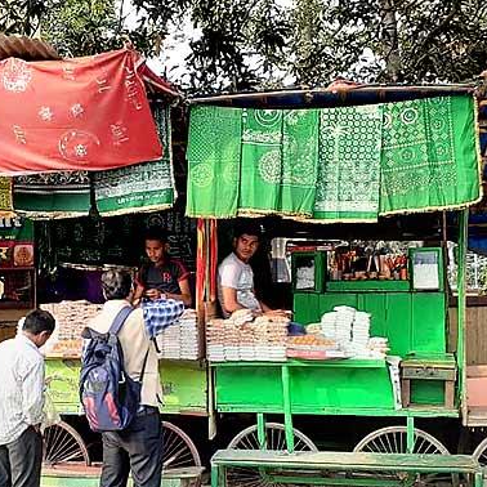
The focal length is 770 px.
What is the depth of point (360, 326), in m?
5.766
